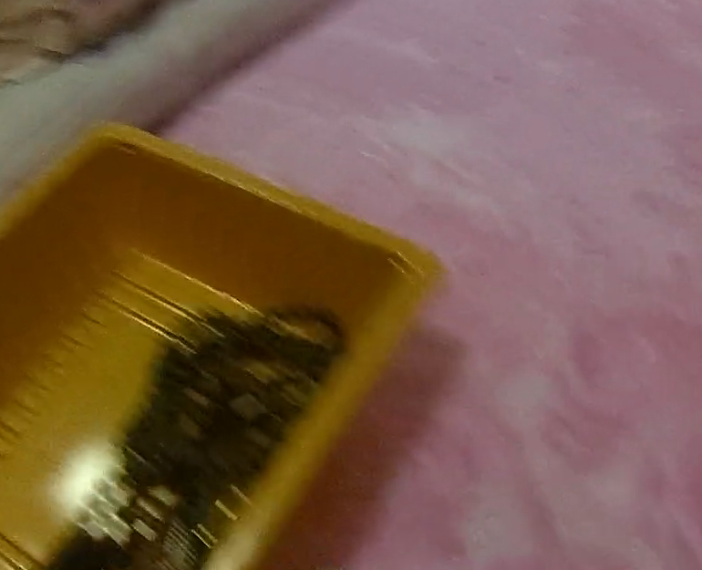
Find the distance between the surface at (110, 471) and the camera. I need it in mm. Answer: 270 mm
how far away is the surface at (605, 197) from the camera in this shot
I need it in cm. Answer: 39.4 cm
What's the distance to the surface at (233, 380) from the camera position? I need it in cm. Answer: 29.8 cm
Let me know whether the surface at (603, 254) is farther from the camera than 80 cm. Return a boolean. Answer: False
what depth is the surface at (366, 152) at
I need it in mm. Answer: 491 mm
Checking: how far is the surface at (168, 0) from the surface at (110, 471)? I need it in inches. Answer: 21.6 in
